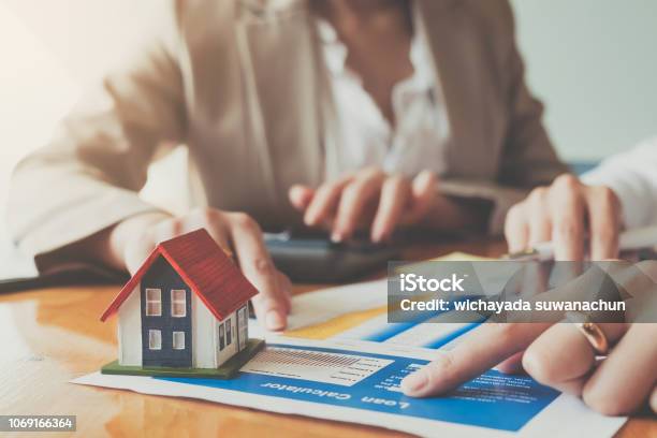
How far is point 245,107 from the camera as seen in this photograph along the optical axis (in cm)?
109

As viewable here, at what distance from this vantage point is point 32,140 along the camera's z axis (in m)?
1.43

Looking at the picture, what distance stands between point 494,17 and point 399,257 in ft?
2.27

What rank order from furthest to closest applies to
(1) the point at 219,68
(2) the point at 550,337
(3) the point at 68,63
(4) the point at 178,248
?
(3) the point at 68,63 > (1) the point at 219,68 > (4) the point at 178,248 > (2) the point at 550,337

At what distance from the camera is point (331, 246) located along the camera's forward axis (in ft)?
2.45

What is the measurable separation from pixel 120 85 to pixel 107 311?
0.69 meters

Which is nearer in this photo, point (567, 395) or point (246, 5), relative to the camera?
point (567, 395)

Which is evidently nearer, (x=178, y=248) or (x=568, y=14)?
(x=178, y=248)

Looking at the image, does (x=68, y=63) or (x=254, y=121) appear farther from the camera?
(x=68, y=63)

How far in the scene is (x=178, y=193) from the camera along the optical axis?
155 cm

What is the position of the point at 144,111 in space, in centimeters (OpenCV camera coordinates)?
(-28, -16, 102)

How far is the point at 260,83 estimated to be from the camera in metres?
1.08

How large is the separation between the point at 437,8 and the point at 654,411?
102cm

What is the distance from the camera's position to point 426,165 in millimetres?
1191

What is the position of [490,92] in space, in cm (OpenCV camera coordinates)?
(30, -24, 126)

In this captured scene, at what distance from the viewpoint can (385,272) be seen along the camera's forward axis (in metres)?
0.73

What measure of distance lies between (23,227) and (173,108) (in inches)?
15.4

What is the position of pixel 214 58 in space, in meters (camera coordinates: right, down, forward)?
(-0.18, -0.26, 1.08)

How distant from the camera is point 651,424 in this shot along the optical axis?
0.32m

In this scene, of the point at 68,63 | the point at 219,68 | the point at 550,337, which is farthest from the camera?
the point at 68,63

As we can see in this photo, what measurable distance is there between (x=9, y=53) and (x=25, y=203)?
1.11m

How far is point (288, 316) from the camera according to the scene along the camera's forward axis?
0.53 meters

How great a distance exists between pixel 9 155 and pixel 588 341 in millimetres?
1485
